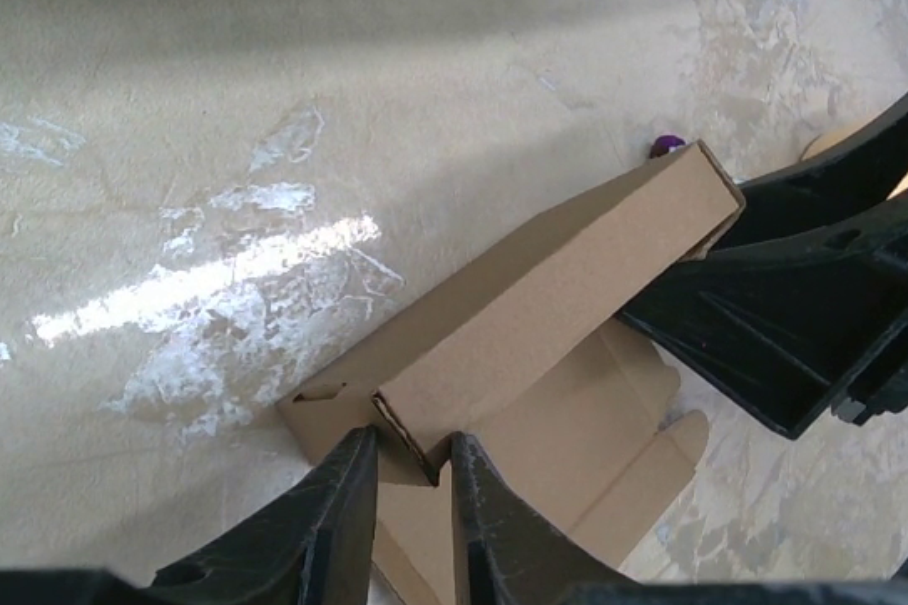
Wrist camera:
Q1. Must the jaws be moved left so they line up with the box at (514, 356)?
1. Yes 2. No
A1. 2

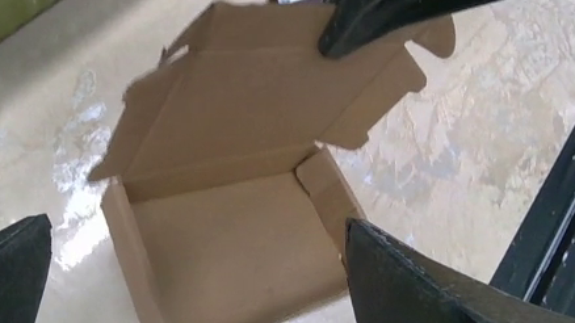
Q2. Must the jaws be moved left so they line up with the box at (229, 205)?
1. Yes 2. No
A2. 2

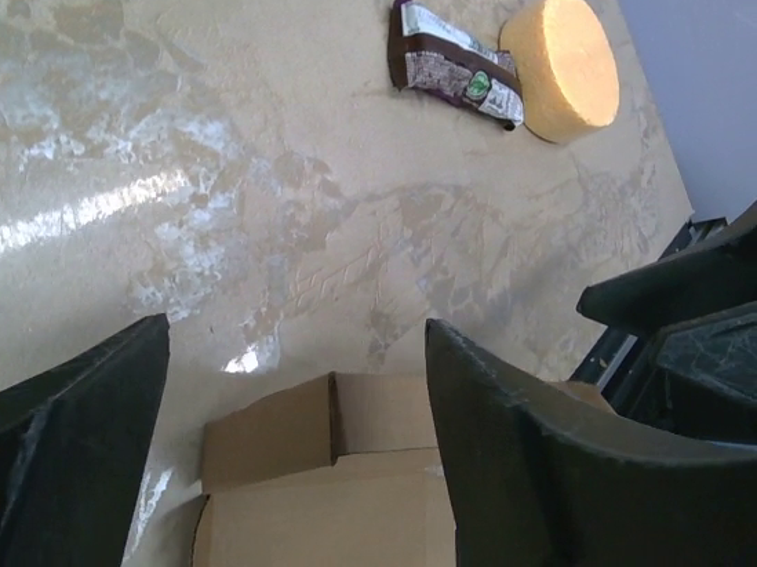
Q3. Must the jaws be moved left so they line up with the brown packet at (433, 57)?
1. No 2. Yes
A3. 1

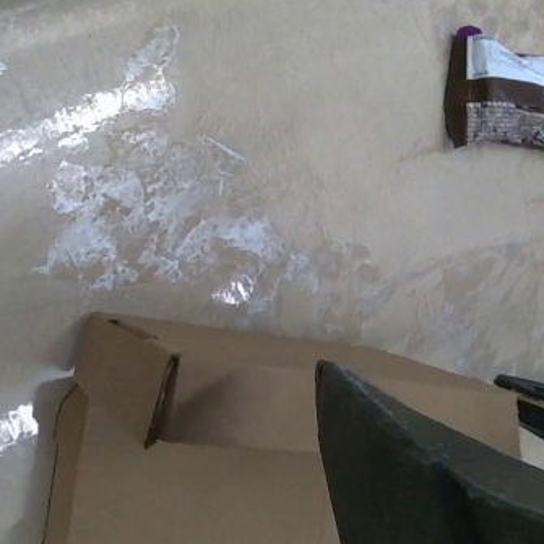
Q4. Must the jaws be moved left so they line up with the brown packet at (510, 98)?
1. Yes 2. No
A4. 2

